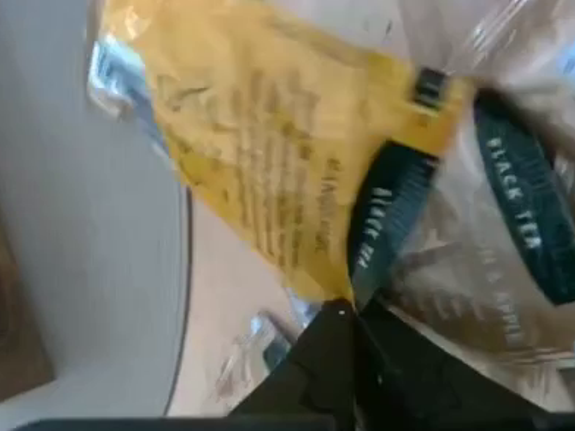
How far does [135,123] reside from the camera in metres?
0.160

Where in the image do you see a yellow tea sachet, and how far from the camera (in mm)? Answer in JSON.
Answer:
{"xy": [254, 134], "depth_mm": 111}

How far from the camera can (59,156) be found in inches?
7.71

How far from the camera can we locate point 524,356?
0.287 feet

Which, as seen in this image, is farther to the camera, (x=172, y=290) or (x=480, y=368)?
(x=172, y=290)

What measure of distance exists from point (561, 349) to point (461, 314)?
0.061 ft

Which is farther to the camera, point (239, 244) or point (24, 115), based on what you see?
point (24, 115)

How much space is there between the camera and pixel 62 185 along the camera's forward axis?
7.79 inches

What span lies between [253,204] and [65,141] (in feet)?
0.374

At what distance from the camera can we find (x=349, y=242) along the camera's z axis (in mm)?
103

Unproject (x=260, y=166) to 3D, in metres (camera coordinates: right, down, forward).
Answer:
(-0.006, -0.011, 0.112)

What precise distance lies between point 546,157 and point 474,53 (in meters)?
0.024

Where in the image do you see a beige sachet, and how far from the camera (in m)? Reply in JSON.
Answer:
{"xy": [533, 223], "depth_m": 0.082}

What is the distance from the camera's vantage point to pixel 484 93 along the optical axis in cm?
8.6

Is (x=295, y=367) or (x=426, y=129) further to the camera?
(x=426, y=129)

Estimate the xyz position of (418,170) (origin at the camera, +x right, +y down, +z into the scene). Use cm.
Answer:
(2.6, -0.9, 9.4)

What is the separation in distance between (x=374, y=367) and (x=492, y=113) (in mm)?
49

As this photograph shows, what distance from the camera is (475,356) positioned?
0.309 ft

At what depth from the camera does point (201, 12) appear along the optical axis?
119mm
